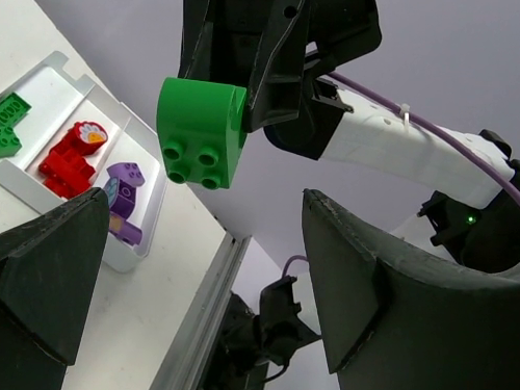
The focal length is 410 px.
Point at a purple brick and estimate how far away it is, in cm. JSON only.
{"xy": [127, 173], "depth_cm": 62.4}
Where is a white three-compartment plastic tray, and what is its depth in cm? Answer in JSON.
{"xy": [62, 101], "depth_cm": 63.6}
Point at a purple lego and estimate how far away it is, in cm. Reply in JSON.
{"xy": [125, 231], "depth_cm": 50.6}
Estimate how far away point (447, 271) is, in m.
0.07
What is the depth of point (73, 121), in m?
0.63
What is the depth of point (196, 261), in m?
0.67
